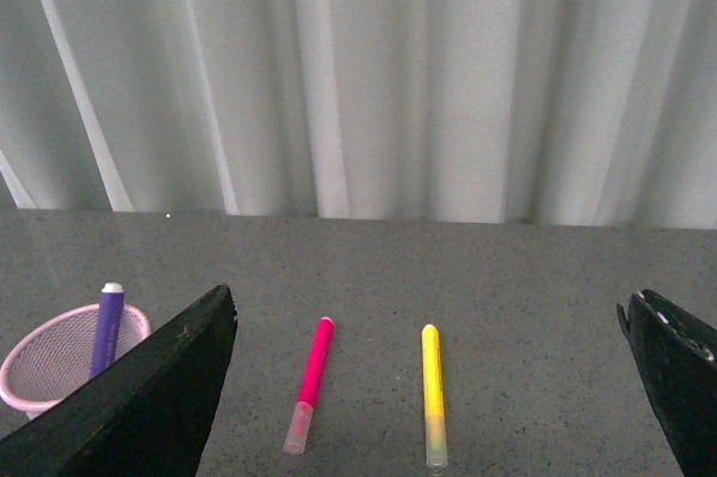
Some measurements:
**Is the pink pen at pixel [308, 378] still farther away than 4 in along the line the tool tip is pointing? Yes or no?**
Yes

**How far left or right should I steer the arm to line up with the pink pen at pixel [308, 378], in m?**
Left 0.074 m

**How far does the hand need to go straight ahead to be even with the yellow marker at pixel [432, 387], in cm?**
19.1 cm

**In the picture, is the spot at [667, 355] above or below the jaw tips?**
Below

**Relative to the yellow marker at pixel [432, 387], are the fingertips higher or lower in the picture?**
Higher

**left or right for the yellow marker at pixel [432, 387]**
Right

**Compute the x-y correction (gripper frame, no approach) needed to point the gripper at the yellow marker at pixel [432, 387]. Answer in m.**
Right 0.032 m; down 0.273 m

